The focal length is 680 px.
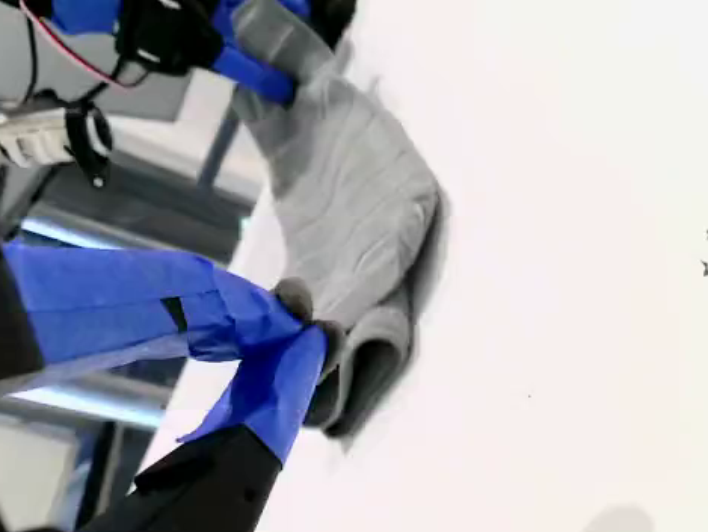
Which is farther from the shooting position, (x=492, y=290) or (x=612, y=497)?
(x=492, y=290)

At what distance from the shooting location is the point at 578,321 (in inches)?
7.10

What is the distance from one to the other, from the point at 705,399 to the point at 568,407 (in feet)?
0.14

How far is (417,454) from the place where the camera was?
235mm

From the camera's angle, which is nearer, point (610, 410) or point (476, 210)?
point (610, 410)

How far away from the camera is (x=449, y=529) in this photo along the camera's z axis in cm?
20.4

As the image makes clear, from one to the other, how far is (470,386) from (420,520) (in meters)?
0.05

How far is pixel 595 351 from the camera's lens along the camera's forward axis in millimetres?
171

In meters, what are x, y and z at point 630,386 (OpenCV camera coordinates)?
(0.064, 0.028, 0.156)

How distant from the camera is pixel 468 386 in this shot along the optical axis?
219 millimetres

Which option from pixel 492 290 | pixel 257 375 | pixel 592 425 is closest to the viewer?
pixel 257 375

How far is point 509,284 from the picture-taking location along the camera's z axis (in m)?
0.22

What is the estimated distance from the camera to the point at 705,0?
0.573 feet

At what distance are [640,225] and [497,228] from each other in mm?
70

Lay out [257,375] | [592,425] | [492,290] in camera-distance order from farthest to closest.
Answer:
[492,290] → [592,425] → [257,375]

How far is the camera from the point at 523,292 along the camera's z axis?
0.685 ft

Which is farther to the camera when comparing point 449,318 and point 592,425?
point 449,318

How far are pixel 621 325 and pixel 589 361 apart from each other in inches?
0.51

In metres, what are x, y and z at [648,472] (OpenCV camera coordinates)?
(0.063, 0.044, 0.145)

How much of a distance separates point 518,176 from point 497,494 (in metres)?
0.11

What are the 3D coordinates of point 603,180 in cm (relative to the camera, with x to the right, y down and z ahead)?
(7.0, -2.4, 19.0)

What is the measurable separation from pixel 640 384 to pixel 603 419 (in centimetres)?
1.4

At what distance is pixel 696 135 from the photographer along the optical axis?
163 millimetres
